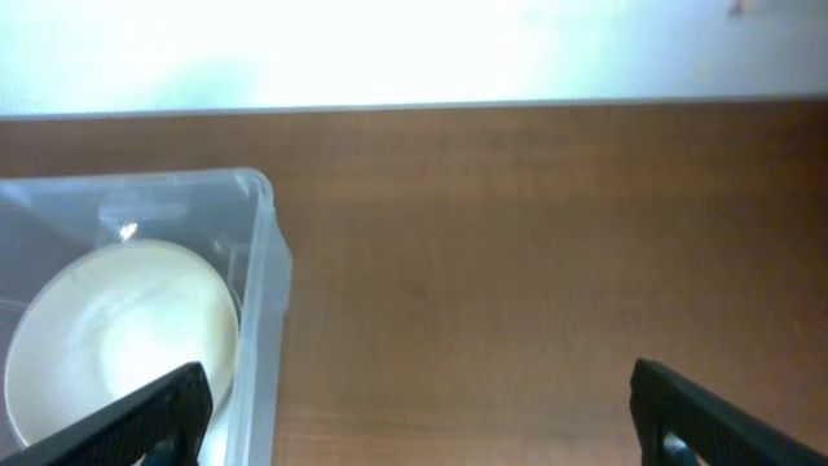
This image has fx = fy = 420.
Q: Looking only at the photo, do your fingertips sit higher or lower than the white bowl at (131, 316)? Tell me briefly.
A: The fingertips are lower in the photo.
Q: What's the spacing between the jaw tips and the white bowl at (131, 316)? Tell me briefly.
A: 44.0 cm from the fingertips.
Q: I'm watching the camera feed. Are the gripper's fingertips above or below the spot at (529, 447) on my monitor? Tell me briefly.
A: In the frame, the gripper's fingertips are above the spot at (529, 447).
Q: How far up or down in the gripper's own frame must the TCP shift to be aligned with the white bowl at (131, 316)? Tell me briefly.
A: The gripper should go 18.5 cm down.
